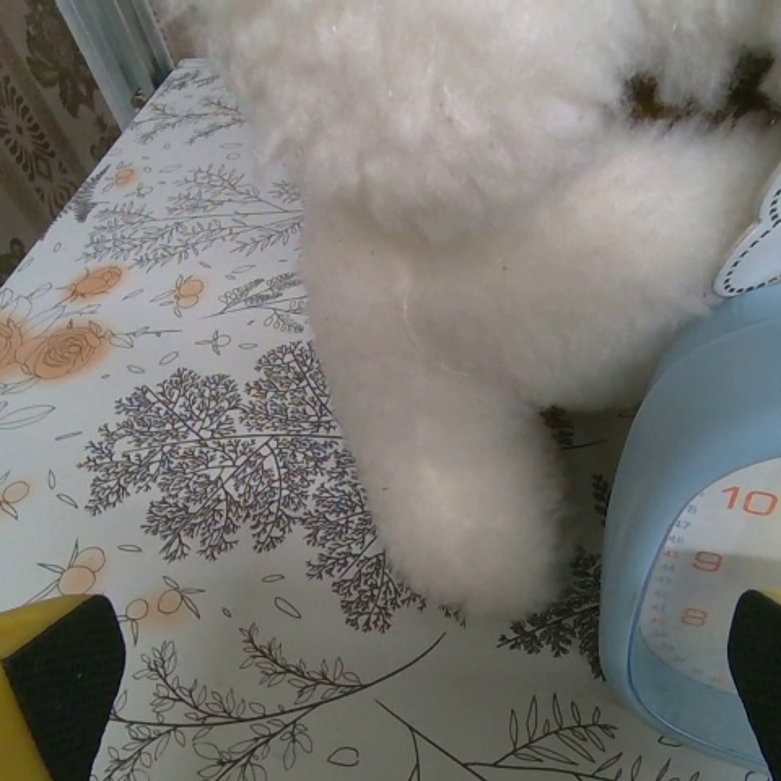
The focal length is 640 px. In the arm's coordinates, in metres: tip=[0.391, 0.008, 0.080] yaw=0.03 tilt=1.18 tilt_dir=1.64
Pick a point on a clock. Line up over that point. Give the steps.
Clock: at (765, 521)
Where the gripper would land: (456, 733)
Offset right in the image ≈ 0.051 m
Offset up in the image ≈ 0.010 m
Image right, in the arm's axes = (cos(yaw), sin(yaw)) = (cos(0.03), sin(0.03)) = (1.000, 0.030)
Image up, in the arm's axes = (-sin(yaw), cos(yaw)) = (-0.030, 1.000)
Move = offset right × image right + offset up × image up = 0.051 × (1.000, 0.030) + 0.010 × (-0.030, 1.000) = (0.051, 0.012) m
New position = tip + move = (0.391, 0.008) + (0.051, 0.012) = (0.442, 0.020) m
Distance to move = √(0.051² + 0.012²) = 0.052 m
Lined up before the move (within 0.02 m)? 0.052 ≥ 0.02, so no
